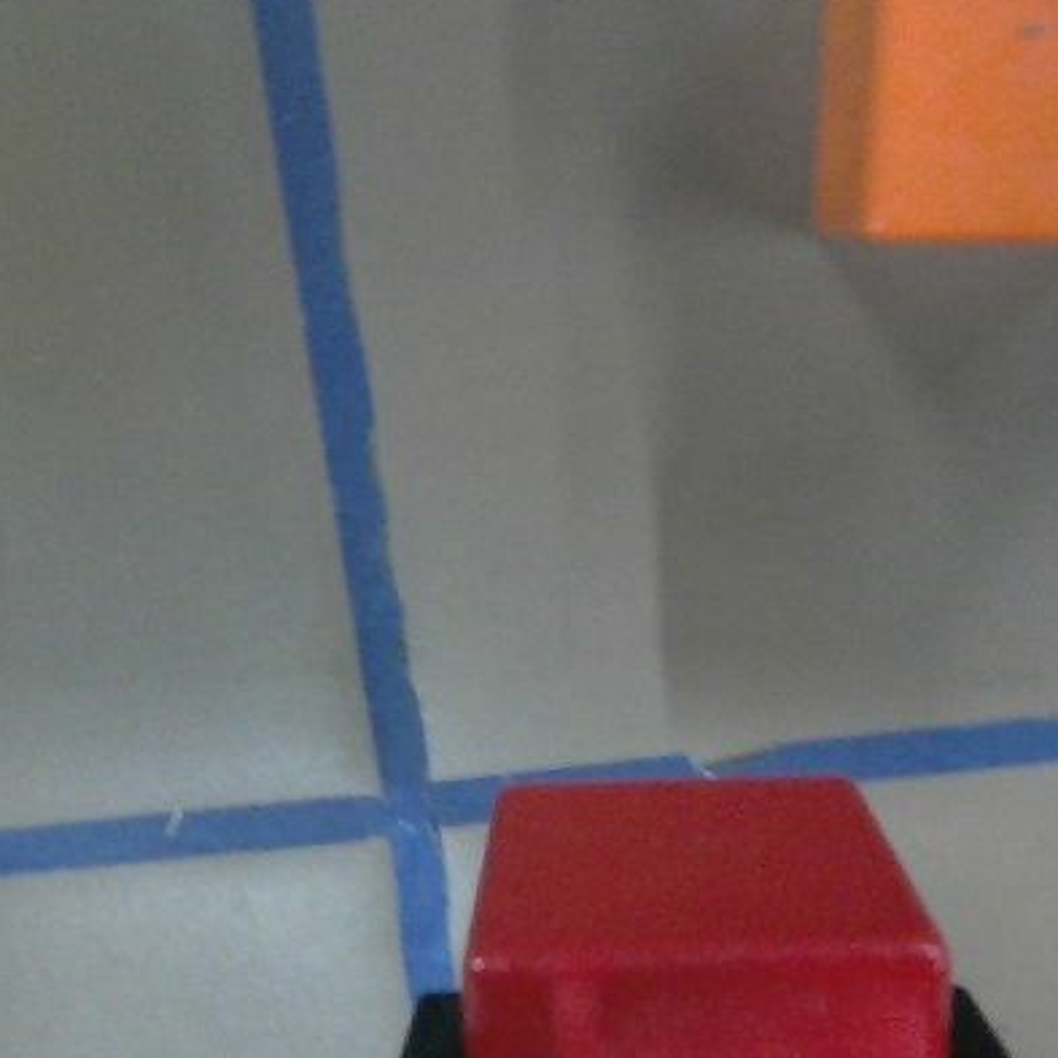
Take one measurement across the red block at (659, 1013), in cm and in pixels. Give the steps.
Actual size ≈ 4.9 cm
Edges: (464, 1013), (951, 1013)
Size in the image = 951 - 464 = 487 px
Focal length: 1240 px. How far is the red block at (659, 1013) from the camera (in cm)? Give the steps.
Distance from the camera = focal length * actual size / size in the image = 1240 * 4.9 / 487 = 12.5 cm
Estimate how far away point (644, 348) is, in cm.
21.3
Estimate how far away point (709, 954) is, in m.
0.123
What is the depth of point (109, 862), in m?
0.243
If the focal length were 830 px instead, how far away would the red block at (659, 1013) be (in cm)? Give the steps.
Distance from the camera = focal length * actual size / size in the image = 830 * 4.9 / 487 = 8.4 cm
